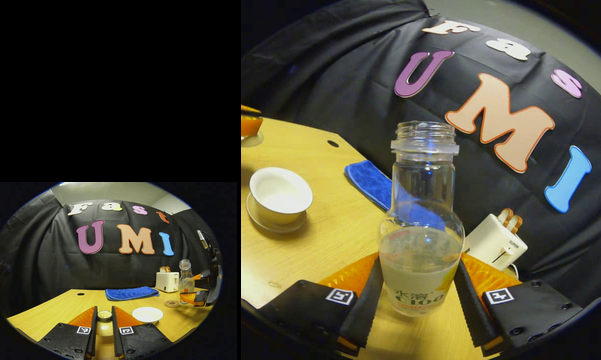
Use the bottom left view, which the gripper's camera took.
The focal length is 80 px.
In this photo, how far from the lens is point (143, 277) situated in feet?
2.26

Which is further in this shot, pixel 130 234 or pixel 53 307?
pixel 130 234

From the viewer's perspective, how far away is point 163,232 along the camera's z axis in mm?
674

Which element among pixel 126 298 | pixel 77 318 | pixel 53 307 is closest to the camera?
pixel 77 318

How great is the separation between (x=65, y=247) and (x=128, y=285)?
678mm

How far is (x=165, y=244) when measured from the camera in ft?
2.23

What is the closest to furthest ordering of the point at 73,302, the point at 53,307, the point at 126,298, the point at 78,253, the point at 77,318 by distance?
the point at 77,318 → the point at 53,307 → the point at 73,302 → the point at 126,298 → the point at 78,253

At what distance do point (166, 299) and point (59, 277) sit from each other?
0.84m

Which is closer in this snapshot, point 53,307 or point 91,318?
point 91,318

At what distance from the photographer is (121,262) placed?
656 millimetres

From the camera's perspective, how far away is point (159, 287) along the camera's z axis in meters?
0.62

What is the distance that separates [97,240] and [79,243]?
18.0 cm

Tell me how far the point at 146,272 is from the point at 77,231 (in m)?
0.76

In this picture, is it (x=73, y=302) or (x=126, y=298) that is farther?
(x=126, y=298)

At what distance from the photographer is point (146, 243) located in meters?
0.66

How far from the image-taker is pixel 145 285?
70.1 cm

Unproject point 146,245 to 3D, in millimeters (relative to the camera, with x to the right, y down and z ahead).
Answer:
(268, -266, 664)

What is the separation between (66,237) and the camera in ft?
1.81

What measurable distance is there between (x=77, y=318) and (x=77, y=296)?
0.44 m

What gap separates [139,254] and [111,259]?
0.846 ft

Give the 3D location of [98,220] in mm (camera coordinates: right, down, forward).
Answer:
(-136, -456, 499)

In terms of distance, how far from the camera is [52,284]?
1.672 feet

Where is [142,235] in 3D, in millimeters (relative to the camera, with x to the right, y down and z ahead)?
(239, -371, 652)
